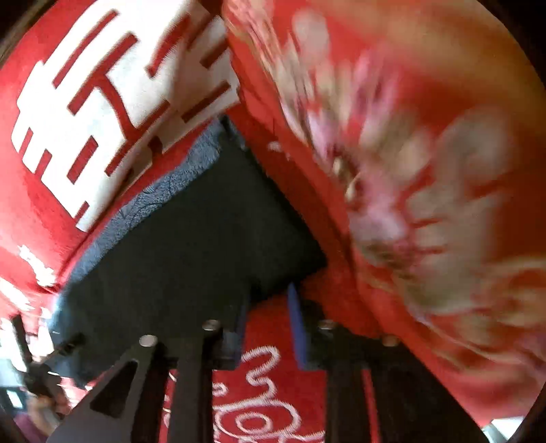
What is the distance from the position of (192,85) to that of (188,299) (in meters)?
0.206

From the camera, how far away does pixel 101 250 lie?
18.8cm

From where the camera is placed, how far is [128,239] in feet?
0.597

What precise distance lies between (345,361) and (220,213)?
5.22 inches

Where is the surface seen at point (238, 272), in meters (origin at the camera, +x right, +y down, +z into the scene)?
(-0.021, 0.029, 0.146)

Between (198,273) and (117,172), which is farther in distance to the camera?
(117,172)

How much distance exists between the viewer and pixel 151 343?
64 millimetres

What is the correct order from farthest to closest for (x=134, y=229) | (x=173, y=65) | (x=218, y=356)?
(x=134, y=229) → (x=173, y=65) → (x=218, y=356)

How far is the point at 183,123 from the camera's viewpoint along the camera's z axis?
0.670 ft

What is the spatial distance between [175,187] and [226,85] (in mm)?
137

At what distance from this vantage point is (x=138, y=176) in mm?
219

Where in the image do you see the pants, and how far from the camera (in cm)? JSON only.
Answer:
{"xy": [191, 245], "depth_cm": 16.1}

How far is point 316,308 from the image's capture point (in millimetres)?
96

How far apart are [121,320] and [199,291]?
0.371 ft

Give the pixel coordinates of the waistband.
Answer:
[164, 191]

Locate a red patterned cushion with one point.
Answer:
(427, 170)

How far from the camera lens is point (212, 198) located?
0.164 metres

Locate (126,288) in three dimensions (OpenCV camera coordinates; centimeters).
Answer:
(-14.3, 5.7, 17.3)

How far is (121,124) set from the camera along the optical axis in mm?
164

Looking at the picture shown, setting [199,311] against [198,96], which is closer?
[199,311]
